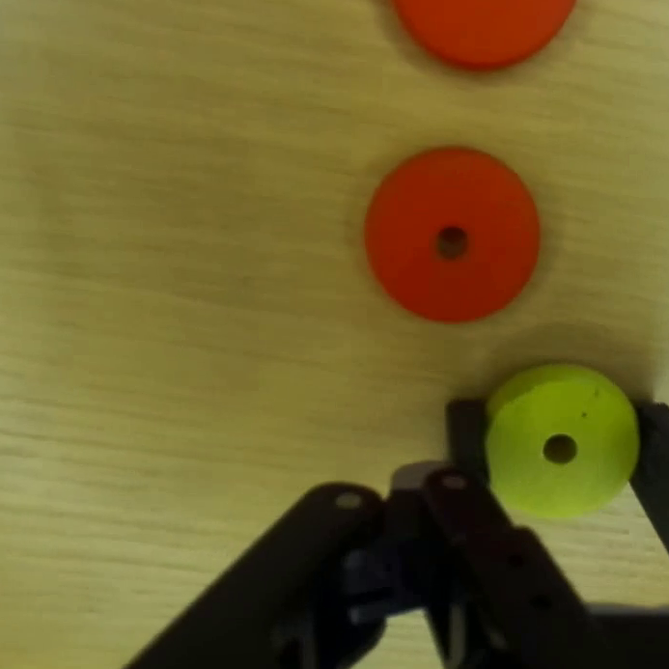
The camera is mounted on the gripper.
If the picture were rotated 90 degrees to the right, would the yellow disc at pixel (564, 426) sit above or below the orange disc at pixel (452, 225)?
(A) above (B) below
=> B
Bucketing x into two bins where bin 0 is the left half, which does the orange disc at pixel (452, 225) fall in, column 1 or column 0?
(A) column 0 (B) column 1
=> B
